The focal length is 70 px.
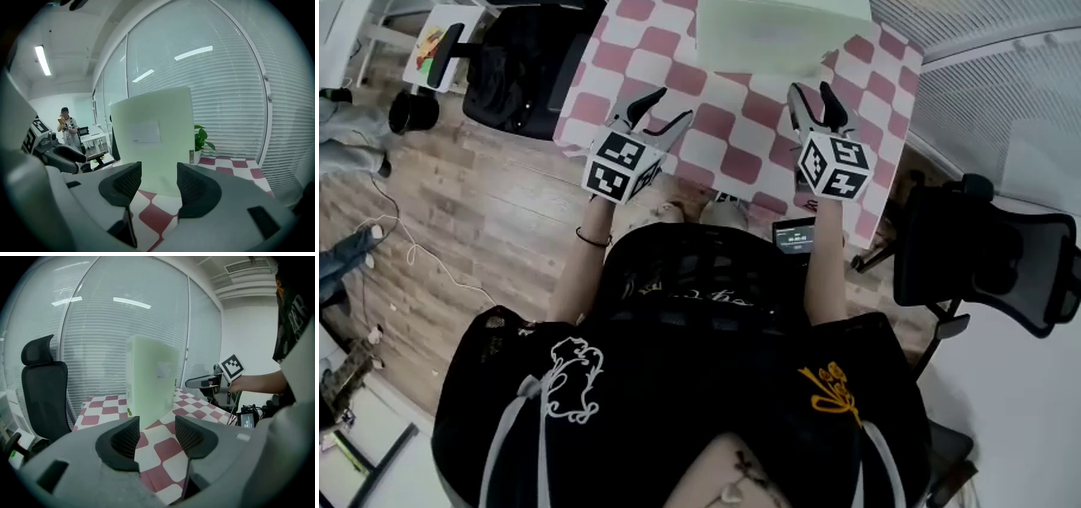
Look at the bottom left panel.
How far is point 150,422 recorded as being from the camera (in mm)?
287

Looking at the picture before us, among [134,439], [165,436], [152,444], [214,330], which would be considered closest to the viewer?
[134,439]

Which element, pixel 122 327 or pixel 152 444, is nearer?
pixel 152 444

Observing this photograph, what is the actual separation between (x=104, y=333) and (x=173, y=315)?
25.26 inches

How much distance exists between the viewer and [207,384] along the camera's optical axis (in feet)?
0.691

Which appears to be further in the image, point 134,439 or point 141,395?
point 141,395

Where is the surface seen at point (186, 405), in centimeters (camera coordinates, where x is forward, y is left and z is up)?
(47.1, -19.5, -16.5)

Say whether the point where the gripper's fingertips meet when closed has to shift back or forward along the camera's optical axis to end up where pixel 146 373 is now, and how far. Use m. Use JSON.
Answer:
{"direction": "forward", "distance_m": 0.109}

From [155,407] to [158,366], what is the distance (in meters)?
0.165

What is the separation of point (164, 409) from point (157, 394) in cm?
10.8

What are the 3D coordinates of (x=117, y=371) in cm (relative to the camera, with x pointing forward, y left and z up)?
(51.0, 30.0, 7.2)

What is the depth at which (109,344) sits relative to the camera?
43.0cm

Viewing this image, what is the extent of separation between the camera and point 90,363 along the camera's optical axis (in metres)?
0.398

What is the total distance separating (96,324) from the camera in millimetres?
343

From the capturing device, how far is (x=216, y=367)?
22.2 cm

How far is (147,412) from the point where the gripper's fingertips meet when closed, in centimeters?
17.0

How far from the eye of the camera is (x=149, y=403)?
25.6 centimetres

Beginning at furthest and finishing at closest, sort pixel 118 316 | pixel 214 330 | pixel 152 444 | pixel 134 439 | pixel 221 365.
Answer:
pixel 214 330 → pixel 118 316 → pixel 152 444 → pixel 221 365 → pixel 134 439

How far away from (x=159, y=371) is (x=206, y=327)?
1.221 meters

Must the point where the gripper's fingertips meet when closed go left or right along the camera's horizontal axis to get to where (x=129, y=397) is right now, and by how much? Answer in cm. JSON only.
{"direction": "left", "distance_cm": 9.7}

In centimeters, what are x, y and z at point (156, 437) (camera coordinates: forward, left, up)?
(23.5, 0.6, -20.9)

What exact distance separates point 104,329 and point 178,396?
2.451 feet

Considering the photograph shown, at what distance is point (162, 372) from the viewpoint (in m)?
0.272

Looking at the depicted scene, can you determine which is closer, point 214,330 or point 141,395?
point 141,395

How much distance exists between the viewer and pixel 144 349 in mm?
192

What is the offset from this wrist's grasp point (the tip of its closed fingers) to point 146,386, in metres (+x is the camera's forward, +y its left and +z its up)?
(0.122, 0.043, 0.036)

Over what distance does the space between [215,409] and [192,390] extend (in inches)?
23.28
